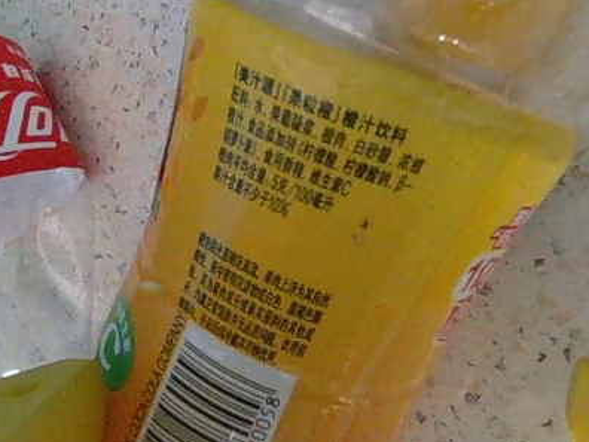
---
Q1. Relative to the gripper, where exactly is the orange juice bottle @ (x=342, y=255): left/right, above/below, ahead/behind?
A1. right 0.0 centimeters, up 3.2 centimeters, back 0.9 centimeters

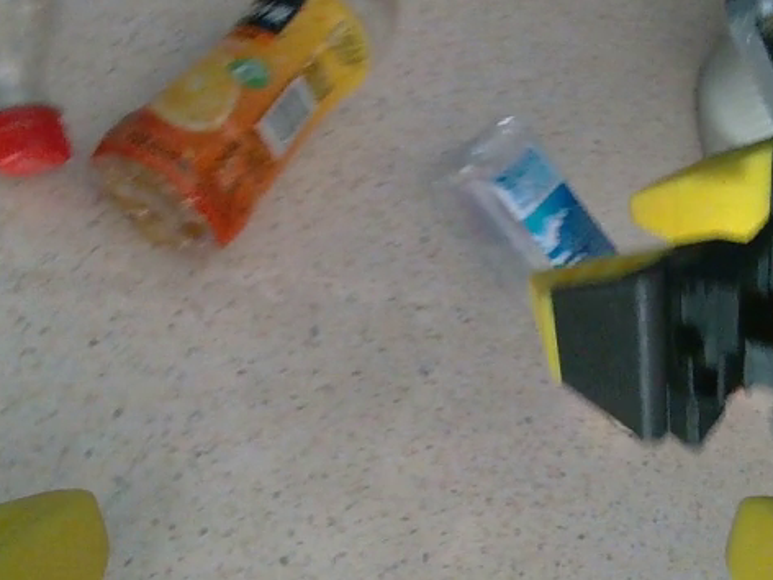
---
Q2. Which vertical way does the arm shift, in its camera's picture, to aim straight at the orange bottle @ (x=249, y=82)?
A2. up

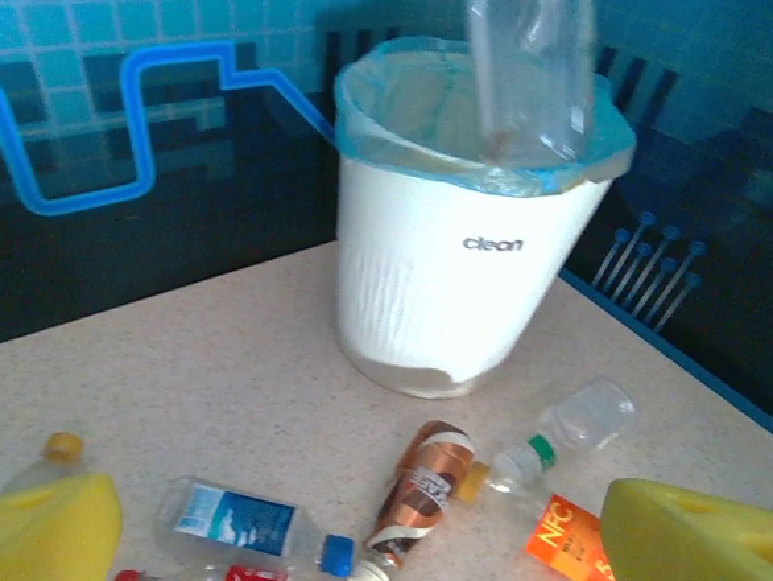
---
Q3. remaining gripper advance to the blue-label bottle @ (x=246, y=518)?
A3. 22.4 centimeters

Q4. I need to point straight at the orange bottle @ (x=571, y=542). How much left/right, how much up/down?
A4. right 17.9 centimeters, down 28.9 centimeters

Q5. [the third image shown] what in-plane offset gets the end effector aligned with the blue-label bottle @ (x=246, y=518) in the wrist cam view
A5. left 9.0 centimeters, down 25.8 centimeters

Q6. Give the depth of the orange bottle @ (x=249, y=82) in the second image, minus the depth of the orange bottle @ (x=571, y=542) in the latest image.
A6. -16.7 centimeters

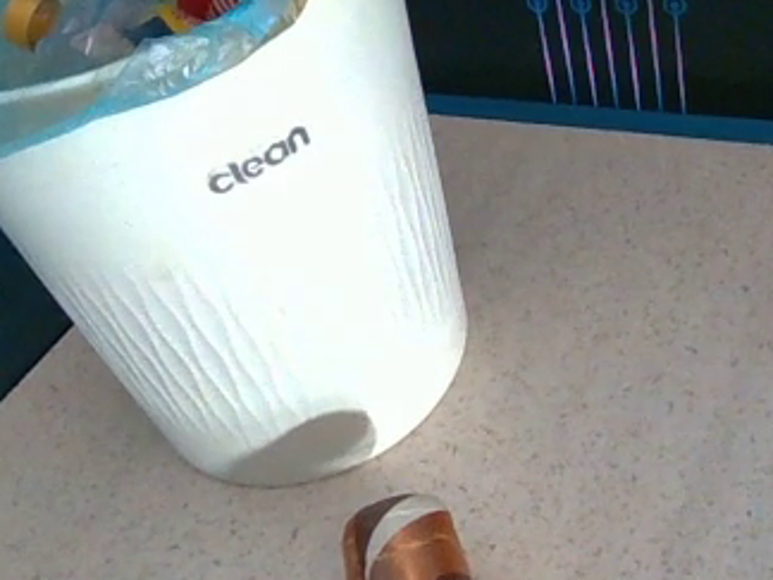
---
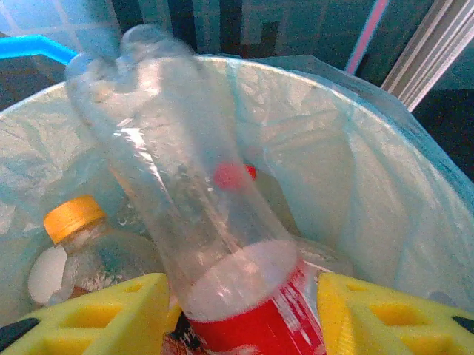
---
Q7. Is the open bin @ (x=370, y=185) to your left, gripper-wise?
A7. no

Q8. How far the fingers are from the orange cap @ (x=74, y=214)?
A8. 10.0 centimeters

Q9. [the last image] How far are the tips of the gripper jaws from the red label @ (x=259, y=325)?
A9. 3.9 centimeters

